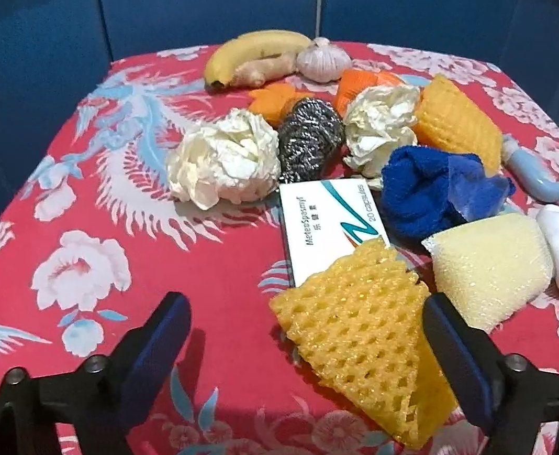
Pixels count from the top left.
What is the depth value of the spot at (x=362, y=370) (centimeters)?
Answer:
10.7 cm
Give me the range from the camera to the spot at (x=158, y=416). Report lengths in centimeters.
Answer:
11.9 cm
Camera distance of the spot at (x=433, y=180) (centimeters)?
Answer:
15.7 cm
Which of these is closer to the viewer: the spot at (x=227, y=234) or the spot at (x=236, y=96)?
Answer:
the spot at (x=227, y=234)
